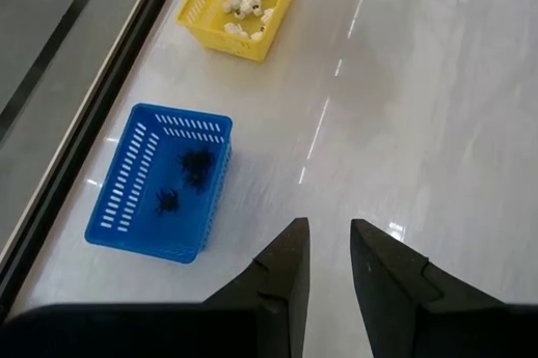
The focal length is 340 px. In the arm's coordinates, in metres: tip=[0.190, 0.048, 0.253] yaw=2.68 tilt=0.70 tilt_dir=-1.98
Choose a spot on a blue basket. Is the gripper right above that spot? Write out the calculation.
Blue basket: pixel (162, 182)
Spot straight below the gripper: (323, 276)
Gap right in the image ~ -0.184 m
Gap up in the image ~ 0.106 m
Image right, in the arm's axes = (cos(yaw), sin(yaw)) = (cos(2.68), sin(2.68)) = (-0.895, 0.445)
Image up, in the arm's axes = (-sin(yaw), cos(yaw)) = (-0.445, -0.895)
Move = gap right * image right + gap up * image up = -0.184 * (-0.895, 0.445) + 0.106 * (-0.445, -0.895) = (0.118, -0.177) m
New position = tip + move = (0.190, 0.048) + (0.118, -0.177) = (0.308, -0.129) m
Length of the move = sqrt(0.118**2 + (-0.177)**2) = 0.213 m
Lined up (within 0.02 m)? 0.213 >= 0.02, so no
